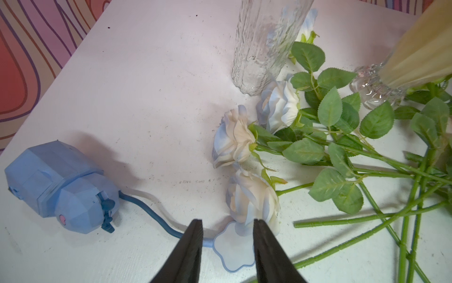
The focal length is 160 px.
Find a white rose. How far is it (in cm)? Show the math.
Position in the image: (234, 138)
Opposite edges: (225, 113), (236, 161)
Span in pixels = sqrt((236 - 225)**2 + (161 - 113)**2) = 49 px
Real span ~ 5.6 cm
Depth = focal length * real span / span in pixels = 160 * 5.6 / 49 = 18.3 cm
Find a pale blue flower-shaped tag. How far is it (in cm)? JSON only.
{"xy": [233, 247], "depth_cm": 18.3}
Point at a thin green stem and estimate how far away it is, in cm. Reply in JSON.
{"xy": [283, 192], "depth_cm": 21.8}
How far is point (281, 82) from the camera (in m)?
0.218
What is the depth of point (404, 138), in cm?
26.4
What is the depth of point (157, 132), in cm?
23.6
